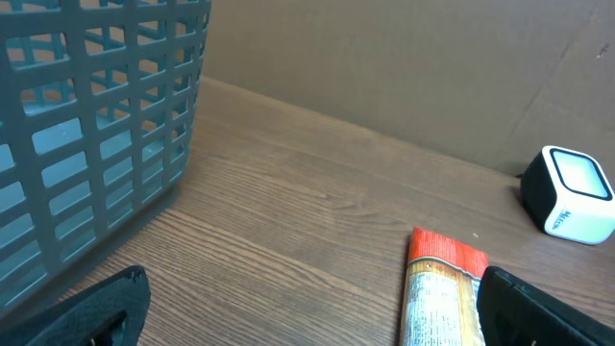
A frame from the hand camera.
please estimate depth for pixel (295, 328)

Close to 10.0 inches.

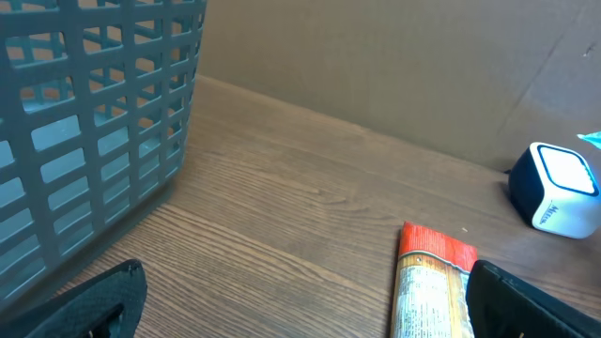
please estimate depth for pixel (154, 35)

Close to 8.5 inches.

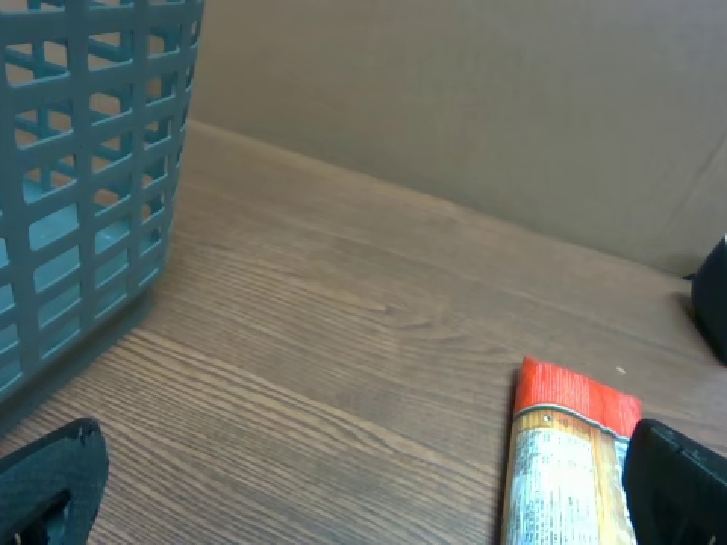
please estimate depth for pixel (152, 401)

Close to 11.3 inches.

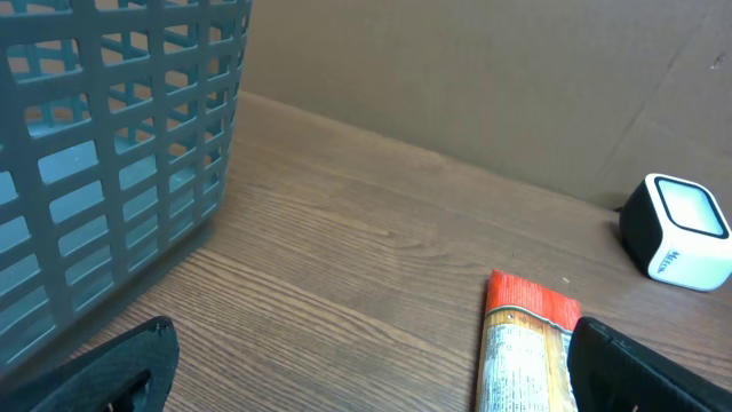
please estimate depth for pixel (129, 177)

Close to 8.3 inches.

